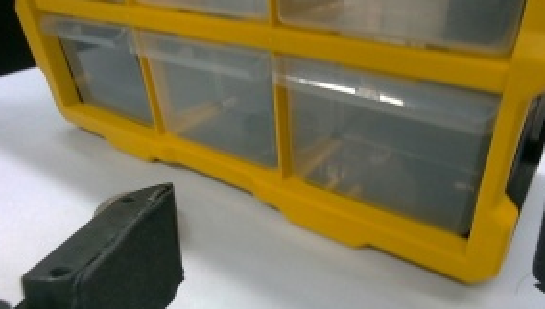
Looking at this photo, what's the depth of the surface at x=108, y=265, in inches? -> 2.7 in.
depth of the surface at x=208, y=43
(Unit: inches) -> 9.9 in.
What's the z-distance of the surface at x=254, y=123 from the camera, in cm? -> 27.0 cm.
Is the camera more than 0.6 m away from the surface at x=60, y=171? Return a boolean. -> False
